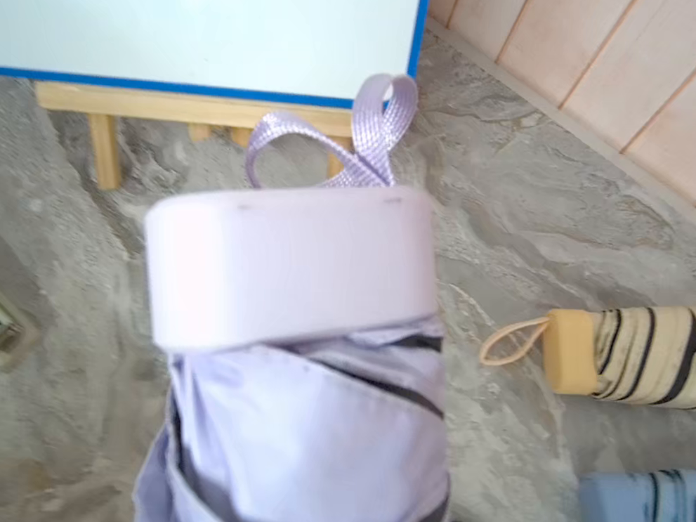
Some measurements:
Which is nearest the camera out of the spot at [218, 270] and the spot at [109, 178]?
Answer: The spot at [218, 270]
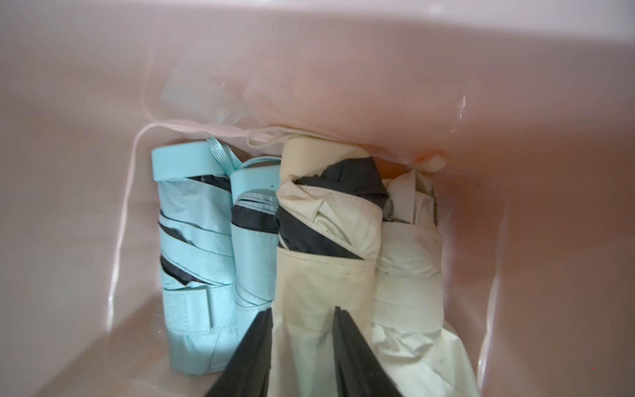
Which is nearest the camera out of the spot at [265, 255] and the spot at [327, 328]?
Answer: The spot at [327, 328]
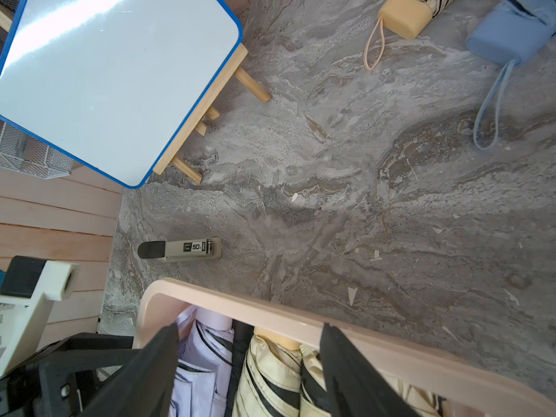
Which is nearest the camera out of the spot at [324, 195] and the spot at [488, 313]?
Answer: The spot at [488, 313]
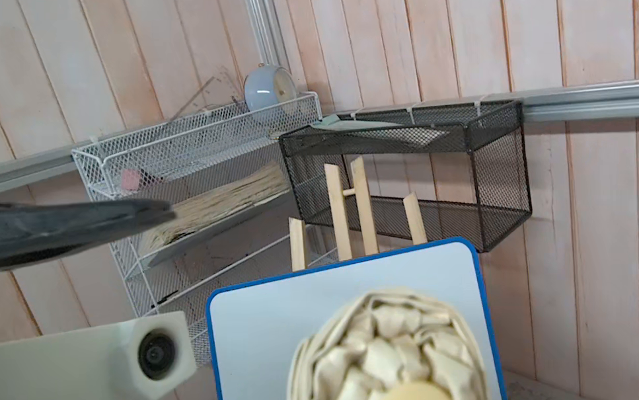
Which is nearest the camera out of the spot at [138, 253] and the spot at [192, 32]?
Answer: The spot at [138, 253]
